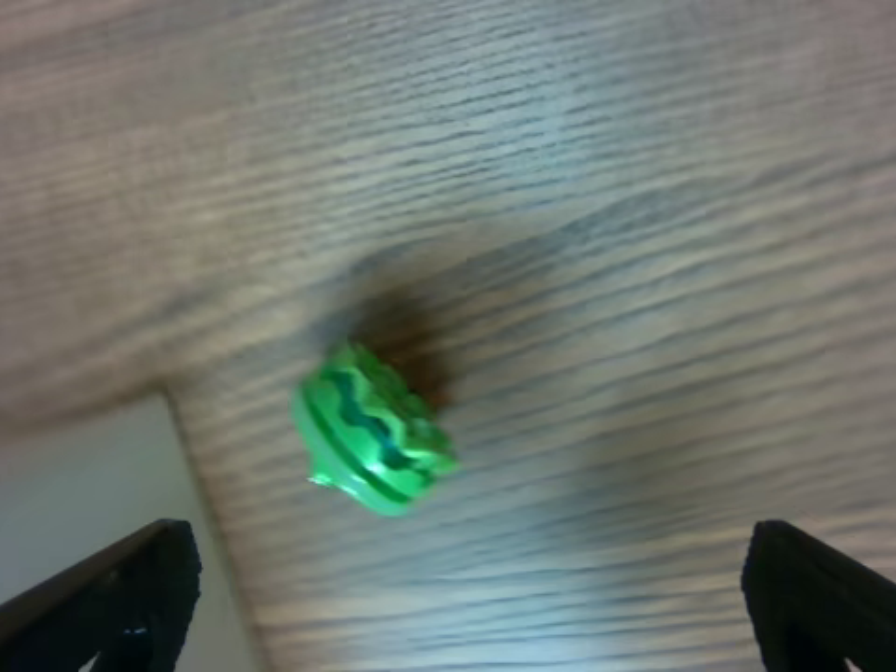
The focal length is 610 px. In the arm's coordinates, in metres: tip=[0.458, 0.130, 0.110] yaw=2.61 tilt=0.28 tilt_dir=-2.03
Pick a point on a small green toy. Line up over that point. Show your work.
Small green toy: at (378, 441)
Going straight down, the gripper lands at: (469, 386)
Gap right in the picture ≈ -0.024 m
Gap up in the picture ≈ -0.004 m
Picture right, in the arm's axes = (cos(yaw), sin(yaw)) = (cos(2.61), sin(2.61)) = (-0.862, 0.507)
Picture up, in the arm's axes = (-sin(yaw), cos(yaw)) = (-0.507, -0.862)
Move = gap right × picture right + gap up × picture up = -0.024 × (-0.862, 0.507) + (-0.004) × (-0.507, -0.862) = (0.023, -0.009) m
Goal = tip + move = (0.458, 0.130) + (0.023, -0.009) = (0.481, 0.121) m
Length of the move = √(0.023² + (-0.009)²) = 0.025 m
Lined up before moving (within 0.02 m)? 0.025 ≥ 0.02, so no
